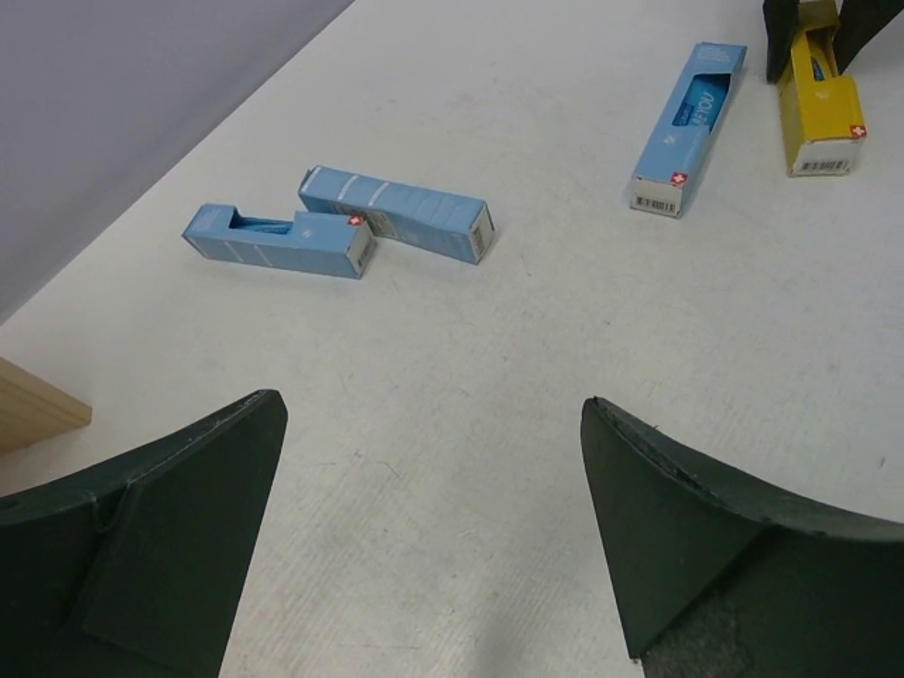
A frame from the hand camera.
If one arm comes in from the left edge of the photo and another from the right, which arm is farther from the yellow carton at column 824, row 126, left or right? left
Is the light blue carton at column 312, row 243's pixel x-coordinate greater than half the image width? no
If you guide a person sharing the camera's view toward the light blue carton at column 312, row 243 by clock directions, with 12 straight ahead, is it closer to 3 o'clock or 9 o'clock? 9 o'clock
Moving the yellow carton at column 824, row 126 which way, left or right, would make it less off-centre in the picture? left
